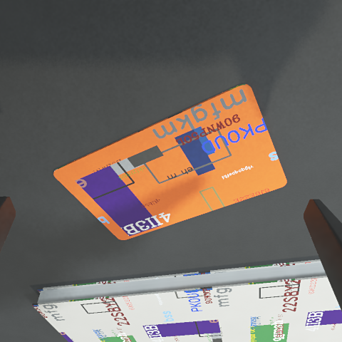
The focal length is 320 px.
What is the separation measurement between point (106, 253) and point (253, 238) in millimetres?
78

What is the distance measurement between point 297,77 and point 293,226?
80 mm

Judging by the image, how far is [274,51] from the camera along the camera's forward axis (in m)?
0.101

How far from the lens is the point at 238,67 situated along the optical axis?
0.343ft

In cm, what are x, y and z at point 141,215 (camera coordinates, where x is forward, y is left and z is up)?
(15.1, 1.4, -2.1)

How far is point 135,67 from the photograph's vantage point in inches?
4.08

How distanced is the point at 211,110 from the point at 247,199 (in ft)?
0.168

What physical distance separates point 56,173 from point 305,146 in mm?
101

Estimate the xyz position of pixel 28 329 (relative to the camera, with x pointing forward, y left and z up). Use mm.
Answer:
(236, 107, -119)

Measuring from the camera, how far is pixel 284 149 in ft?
0.417

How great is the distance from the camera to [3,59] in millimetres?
101

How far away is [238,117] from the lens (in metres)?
0.116

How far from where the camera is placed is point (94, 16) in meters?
0.093

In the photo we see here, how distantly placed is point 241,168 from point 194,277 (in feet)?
0.273

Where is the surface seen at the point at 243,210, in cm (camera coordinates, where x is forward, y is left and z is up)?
(15.1, -3.4, -1.9)

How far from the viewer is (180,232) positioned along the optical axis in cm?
16.1

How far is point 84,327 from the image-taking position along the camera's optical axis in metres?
0.209
